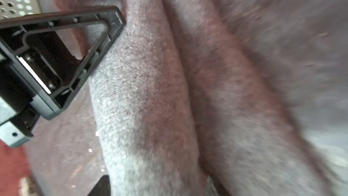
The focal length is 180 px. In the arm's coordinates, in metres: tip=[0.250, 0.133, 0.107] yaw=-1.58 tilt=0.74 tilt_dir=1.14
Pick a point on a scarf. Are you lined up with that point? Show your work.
Scarf: at (146, 95)
Spot straight below the gripper: (170, 174)
Error right in the picture ≈ -0.027 m
Error up in the picture ≈ 0.040 m
Picture right, in the arm's axes = (cos(yaw), sin(yaw)) = (cos(-1.58), sin(-1.58)) = (-0.009, -1.000)
Picture up, in the arm's axes = (-sin(yaw), cos(yaw)) = (1.000, -0.009)
Move = error right * picture right + error up * picture up = -0.027 * (-0.009, -1.000) + 0.040 * (1.000, -0.009) = (0.040, 0.027) m
New position = tip + move = (0.250, 0.133) + (0.040, 0.027) = (0.290, 0.160) m
Distance to move = sqrt(0.040^2 + 0.027^2) = 0.048 m
Lined up (within 0.02 m)? 0.048 >= 0.02, so no
